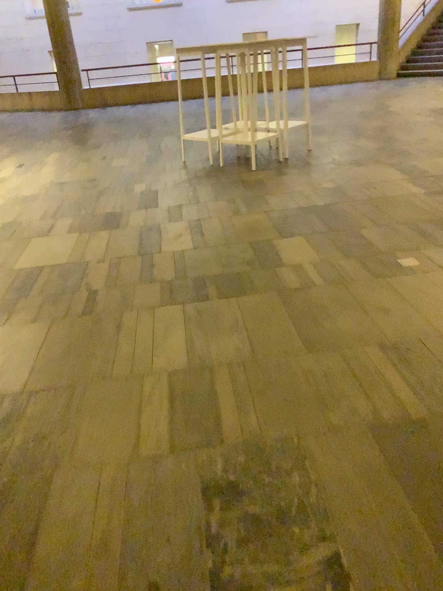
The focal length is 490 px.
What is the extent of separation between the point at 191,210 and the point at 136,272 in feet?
3.93

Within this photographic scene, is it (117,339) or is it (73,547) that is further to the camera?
(117,339)

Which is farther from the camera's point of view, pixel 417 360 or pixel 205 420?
pixel 417 360

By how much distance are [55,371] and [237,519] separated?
1080 mm

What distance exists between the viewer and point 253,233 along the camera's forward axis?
340cm

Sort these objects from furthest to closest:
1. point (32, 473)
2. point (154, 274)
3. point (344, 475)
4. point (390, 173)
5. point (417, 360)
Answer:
point (390, 173), point (154, 274), point (417, 360), point (32, 473), point (344, 475)

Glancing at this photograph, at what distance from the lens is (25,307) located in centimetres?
267

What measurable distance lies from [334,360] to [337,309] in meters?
0.42

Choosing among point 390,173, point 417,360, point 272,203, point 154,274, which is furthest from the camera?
point 390,173

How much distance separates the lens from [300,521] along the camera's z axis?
4.36 ft

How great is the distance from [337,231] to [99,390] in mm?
2035

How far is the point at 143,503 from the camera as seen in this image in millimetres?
1428

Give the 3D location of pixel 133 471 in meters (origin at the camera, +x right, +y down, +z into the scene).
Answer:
(-0.27, 0.57, 1.54)

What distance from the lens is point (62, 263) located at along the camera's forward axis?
3.20 metres

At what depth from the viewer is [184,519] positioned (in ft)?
4.49

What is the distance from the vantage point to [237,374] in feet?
6.42

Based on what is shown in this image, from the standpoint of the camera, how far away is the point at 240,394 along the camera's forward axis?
184 centimetres

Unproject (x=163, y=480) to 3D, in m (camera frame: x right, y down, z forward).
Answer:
(-0.17, 0.59, 1.50)

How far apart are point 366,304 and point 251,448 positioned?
3.54 ft

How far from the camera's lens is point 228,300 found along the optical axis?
2.54 meters

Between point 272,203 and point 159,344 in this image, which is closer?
point 159,344

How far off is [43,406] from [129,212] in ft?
8.10

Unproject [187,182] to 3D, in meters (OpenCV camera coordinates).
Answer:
(-0.33, -1.05, 4.80)
